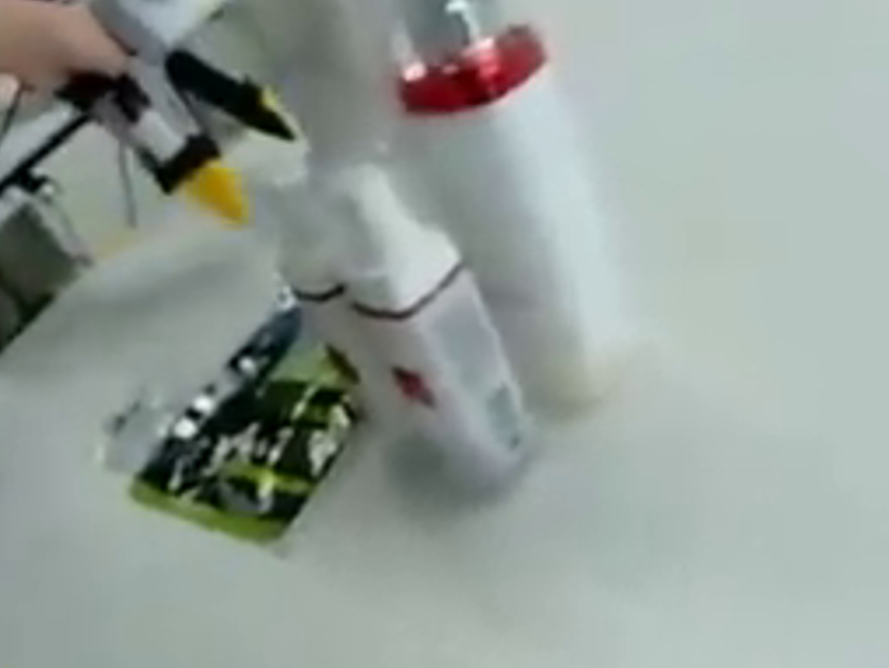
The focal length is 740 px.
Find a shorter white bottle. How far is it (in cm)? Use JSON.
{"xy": [425, 334], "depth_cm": 20.4}
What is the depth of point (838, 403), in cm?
21.0
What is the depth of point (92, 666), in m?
0.254
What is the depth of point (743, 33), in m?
0.467
